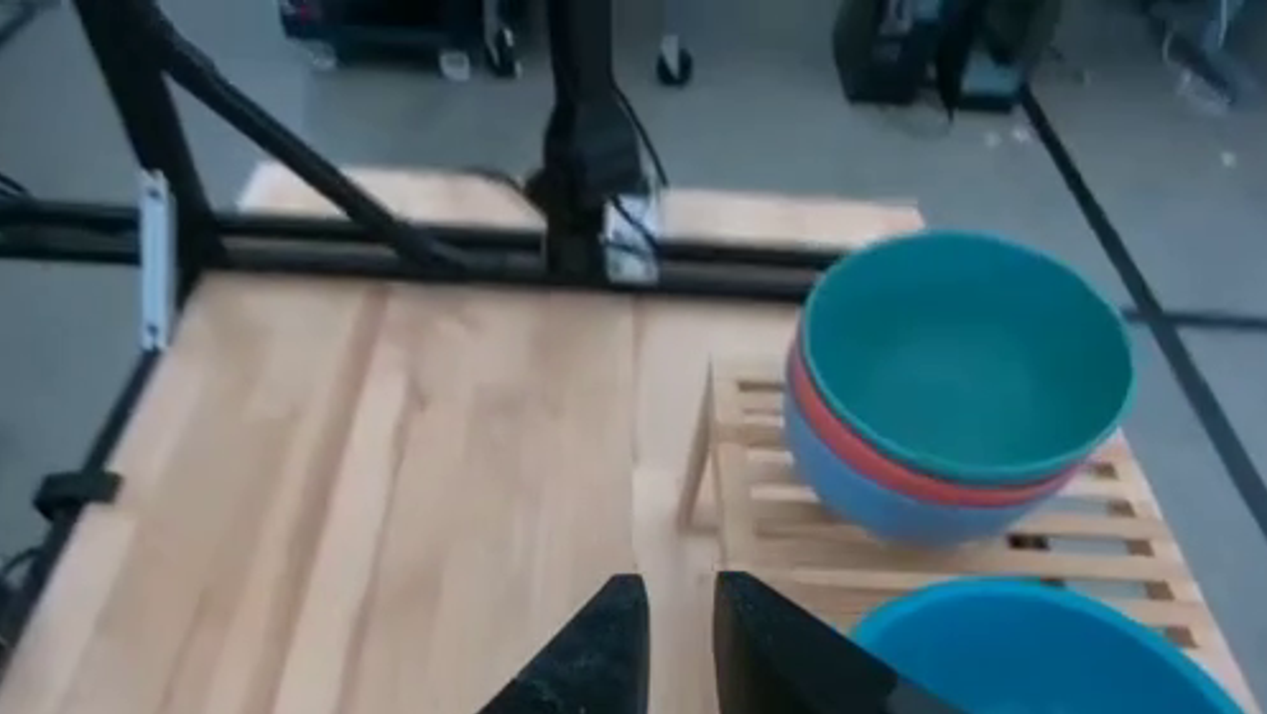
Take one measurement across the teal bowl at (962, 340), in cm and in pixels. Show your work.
True span ≈ 14.8 cm
Edge pixels: (803, 317), (1130, 398)
Span in the image = √((1130 − 803)² + (398 − 317)²) = 337 px
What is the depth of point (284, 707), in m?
0.538
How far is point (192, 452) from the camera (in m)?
0.662
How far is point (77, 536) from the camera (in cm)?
60.8
